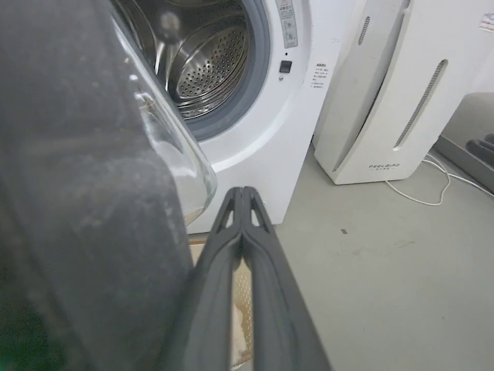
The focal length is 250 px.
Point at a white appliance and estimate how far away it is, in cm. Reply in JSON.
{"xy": [422, 40], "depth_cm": 65.2}
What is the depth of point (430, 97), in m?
0.792
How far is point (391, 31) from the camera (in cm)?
66.8
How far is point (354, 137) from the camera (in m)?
0.890
